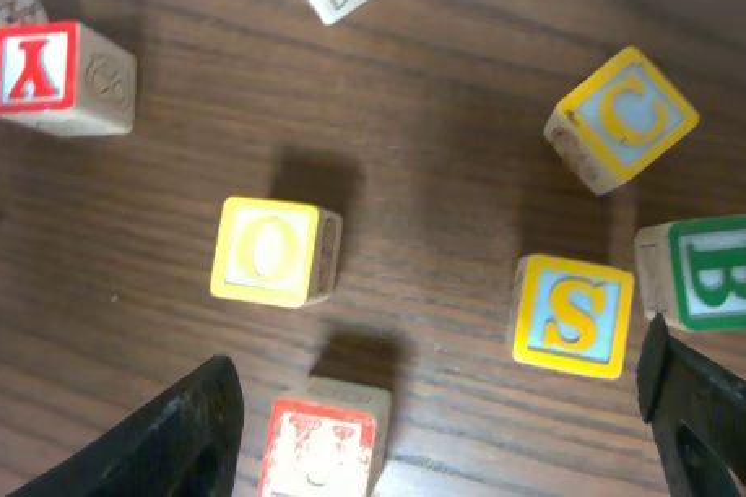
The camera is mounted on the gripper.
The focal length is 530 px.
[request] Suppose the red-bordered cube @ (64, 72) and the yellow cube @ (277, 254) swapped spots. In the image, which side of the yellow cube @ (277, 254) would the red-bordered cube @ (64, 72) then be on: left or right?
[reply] Right
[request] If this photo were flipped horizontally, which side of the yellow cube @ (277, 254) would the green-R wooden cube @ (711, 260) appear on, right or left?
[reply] Left
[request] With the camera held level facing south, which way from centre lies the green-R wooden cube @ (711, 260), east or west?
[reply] West
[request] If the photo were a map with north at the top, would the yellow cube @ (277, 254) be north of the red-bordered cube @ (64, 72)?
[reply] No
